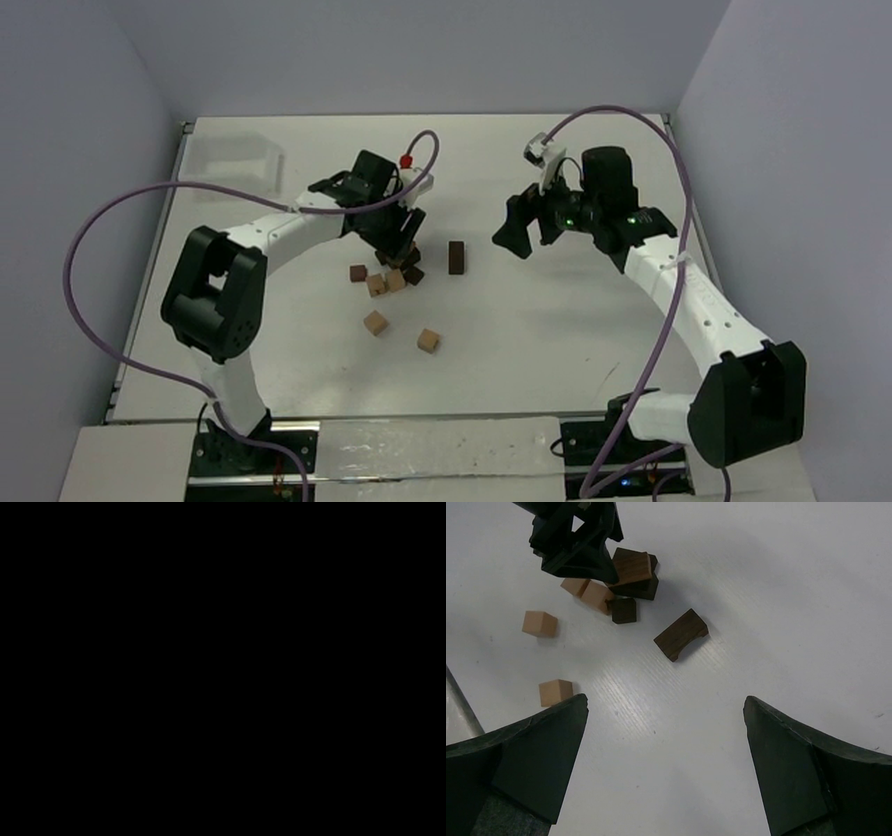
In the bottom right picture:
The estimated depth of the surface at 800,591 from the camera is 328 millimeters.
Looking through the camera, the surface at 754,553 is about 348 millimeters away.
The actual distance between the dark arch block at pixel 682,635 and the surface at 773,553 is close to 159 millimeters.
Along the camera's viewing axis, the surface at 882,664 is 296 millimeters out.
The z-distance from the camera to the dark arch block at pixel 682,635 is 320 millimeters.
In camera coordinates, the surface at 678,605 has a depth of 358 millimeters.
